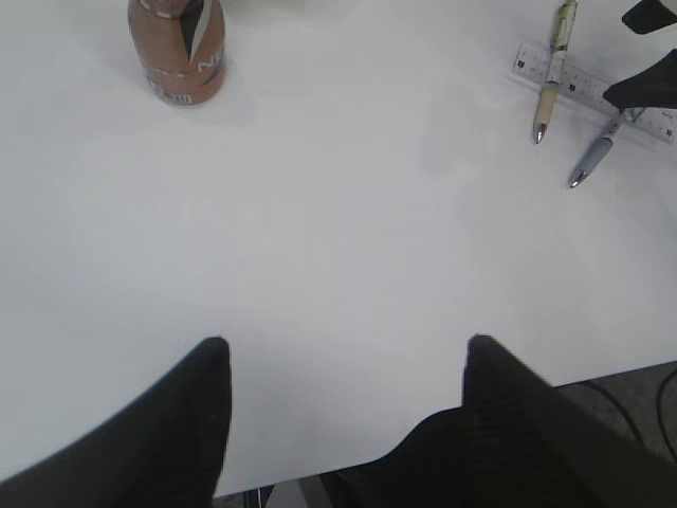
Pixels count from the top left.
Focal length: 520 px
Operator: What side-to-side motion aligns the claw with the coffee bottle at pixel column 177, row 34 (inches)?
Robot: It's 3.8 inches left.
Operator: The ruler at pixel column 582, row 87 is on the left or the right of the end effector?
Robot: Pretty sure it's right.
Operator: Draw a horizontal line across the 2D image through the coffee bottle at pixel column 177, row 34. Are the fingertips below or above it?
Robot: The fingertips appear below the coffee bottle at pixel column 177, row 34 in the 2D image.
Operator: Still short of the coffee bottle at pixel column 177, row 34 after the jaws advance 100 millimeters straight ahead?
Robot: yes
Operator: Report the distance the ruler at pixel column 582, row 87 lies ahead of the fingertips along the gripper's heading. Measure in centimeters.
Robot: About 38.9 centimeters, forward only.
